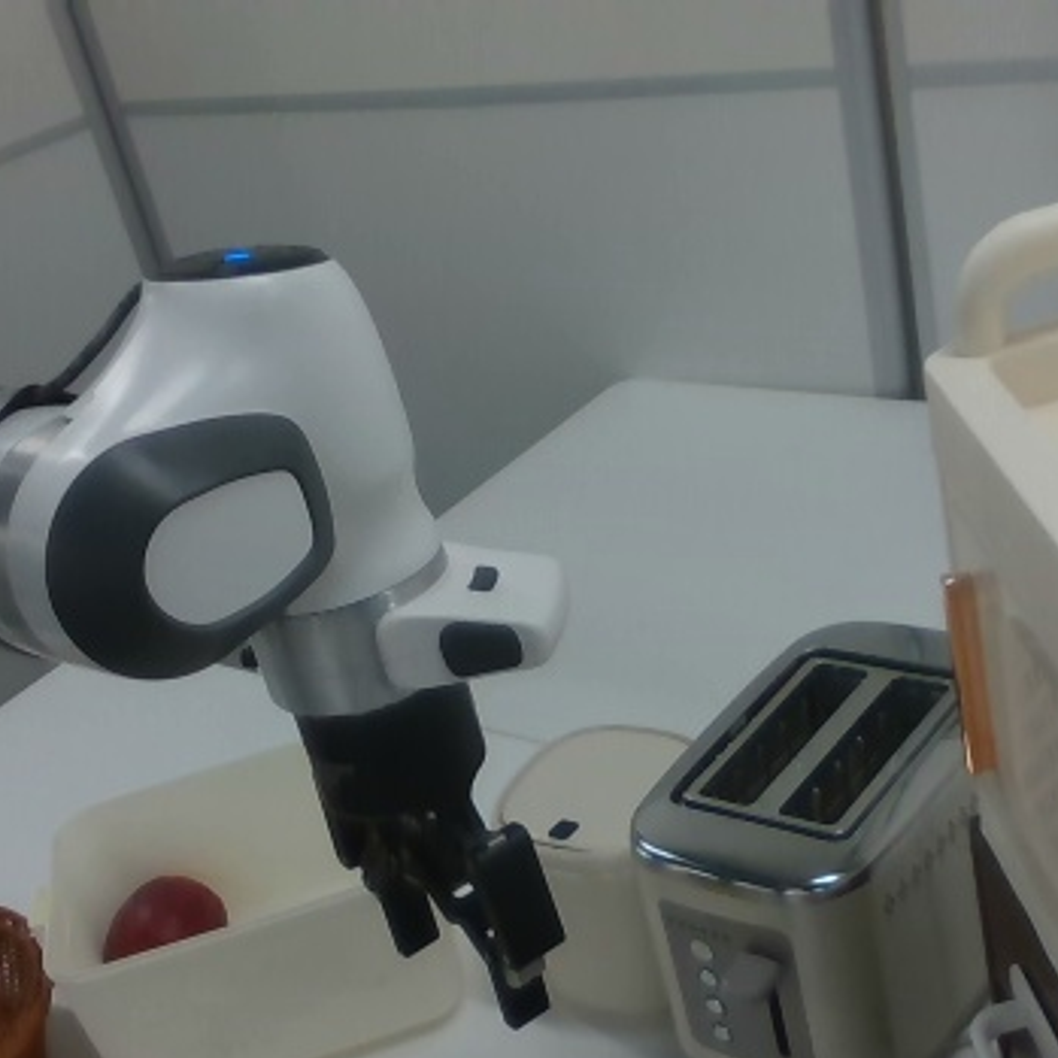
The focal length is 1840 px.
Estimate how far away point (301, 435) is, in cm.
67.5
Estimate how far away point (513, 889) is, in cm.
76.5
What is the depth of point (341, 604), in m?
0.712
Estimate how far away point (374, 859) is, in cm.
83.1
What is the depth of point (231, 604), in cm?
65.0
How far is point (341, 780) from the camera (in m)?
0.764
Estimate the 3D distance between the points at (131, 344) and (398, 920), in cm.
32.1
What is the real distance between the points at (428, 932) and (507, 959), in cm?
12.2
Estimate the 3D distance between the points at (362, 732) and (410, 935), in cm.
16.5
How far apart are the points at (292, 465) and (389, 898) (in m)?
0.272
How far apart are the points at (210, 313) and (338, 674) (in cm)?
15.0
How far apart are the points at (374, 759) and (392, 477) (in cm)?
11.9
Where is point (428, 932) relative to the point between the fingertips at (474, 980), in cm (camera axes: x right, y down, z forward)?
-2.4, -1.9, 3.3
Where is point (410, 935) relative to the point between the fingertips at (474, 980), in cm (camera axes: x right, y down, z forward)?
-3.2, -1.8, 2.7
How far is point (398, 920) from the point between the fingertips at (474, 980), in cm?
4.9
